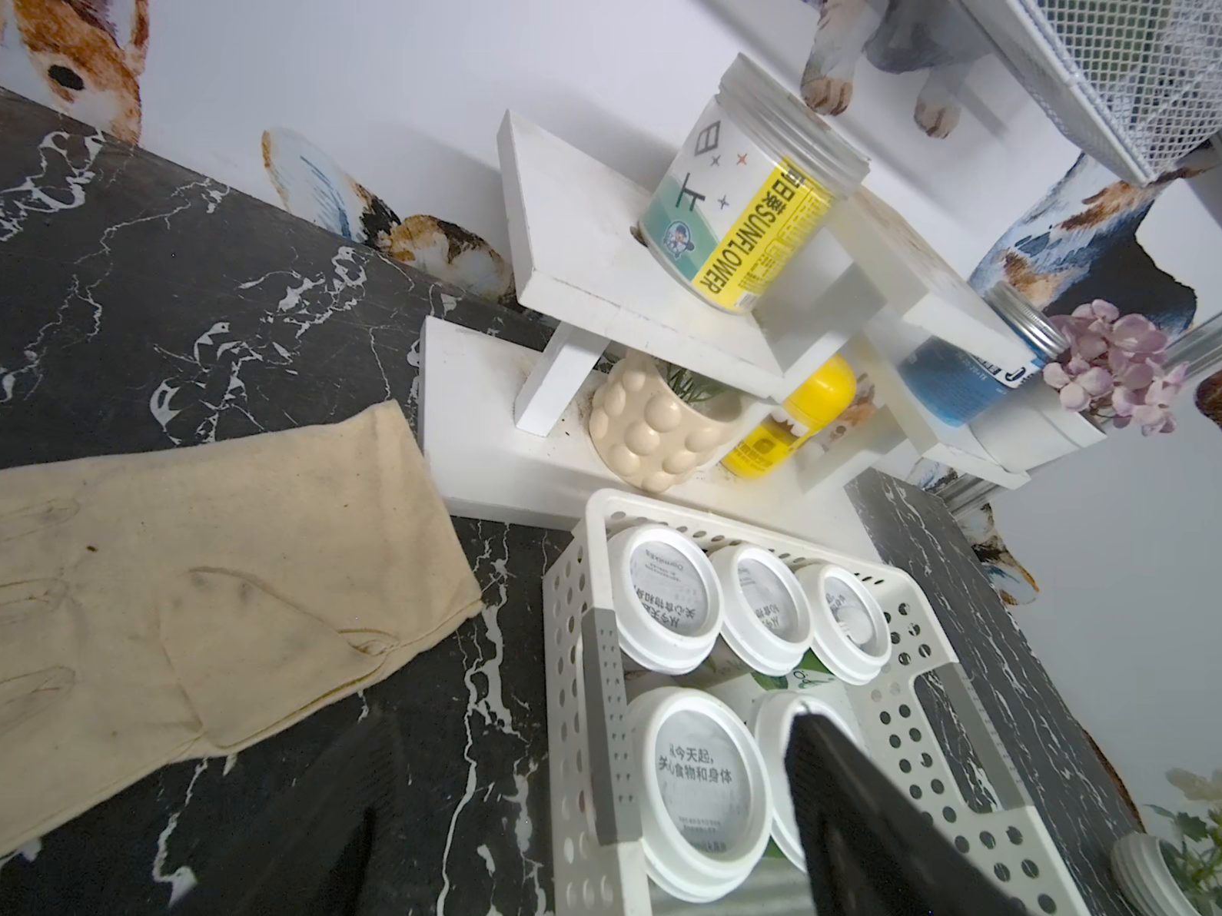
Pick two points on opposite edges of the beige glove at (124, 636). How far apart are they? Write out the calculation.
Real size ~ 12.6 cm
Edge pixels: (43, 464), (184, 760)
Apparent size = sqrt((184 - 43)**2 + (760 - 464)**2) = 328 px
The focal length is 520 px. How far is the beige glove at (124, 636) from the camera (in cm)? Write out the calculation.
Distance from the camera = focal length * real size / apparent size = 520 * 12.6 / 328 = 20.0 cm
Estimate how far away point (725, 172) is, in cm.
24.2
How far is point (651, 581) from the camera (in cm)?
26.9
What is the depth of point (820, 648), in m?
0.279
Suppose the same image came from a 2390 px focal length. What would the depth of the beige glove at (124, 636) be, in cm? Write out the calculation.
Distance from the camera = focal length * real size / apparent size = 2390 * 12.6 / 328 = 91.8 cm
